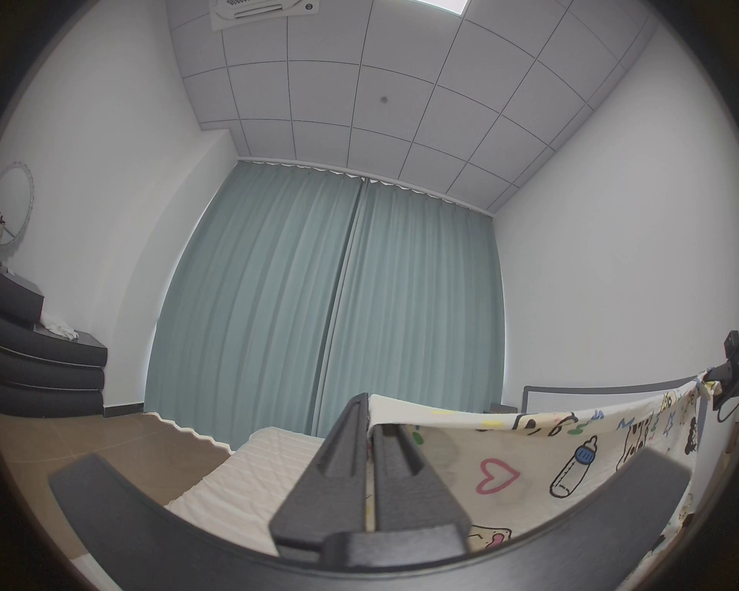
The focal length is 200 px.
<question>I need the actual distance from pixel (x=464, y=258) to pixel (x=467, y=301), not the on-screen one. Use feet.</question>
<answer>1.6</answer>
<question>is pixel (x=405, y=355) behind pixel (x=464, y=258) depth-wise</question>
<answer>no</answer>
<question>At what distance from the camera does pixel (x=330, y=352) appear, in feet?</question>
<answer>4.8</answer>
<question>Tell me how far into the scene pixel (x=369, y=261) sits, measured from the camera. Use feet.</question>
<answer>5.8</answer>
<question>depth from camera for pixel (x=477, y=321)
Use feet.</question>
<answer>5.9</answer>
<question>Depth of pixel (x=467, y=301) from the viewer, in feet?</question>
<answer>6.1</answer>
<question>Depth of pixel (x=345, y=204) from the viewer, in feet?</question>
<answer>6.4</answer>
